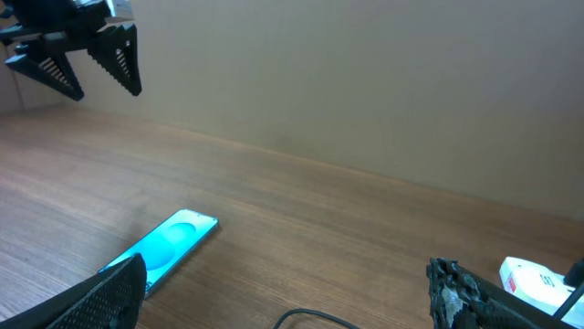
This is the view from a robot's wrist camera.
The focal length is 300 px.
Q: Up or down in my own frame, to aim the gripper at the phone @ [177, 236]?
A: Shift down.
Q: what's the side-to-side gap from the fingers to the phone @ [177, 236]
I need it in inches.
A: From here, 6 in to the left.
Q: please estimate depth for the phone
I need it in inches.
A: Somewhere near 15 in.
